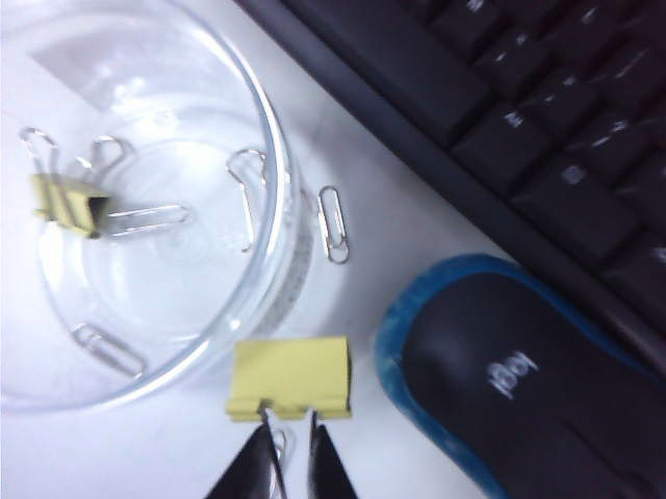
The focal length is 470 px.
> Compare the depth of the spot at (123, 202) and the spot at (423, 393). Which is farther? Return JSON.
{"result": "spot at (123, 202)"}
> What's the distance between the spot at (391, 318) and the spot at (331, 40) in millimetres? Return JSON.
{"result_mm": 91}
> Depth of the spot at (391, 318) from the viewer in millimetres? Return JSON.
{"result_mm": 141}
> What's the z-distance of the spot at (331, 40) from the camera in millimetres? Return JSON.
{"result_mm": 153}
